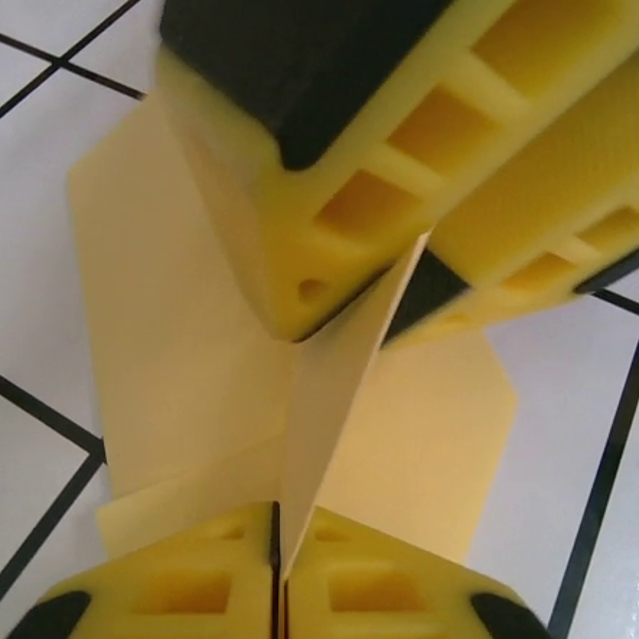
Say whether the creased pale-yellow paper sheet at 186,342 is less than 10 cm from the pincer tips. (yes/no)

Yes

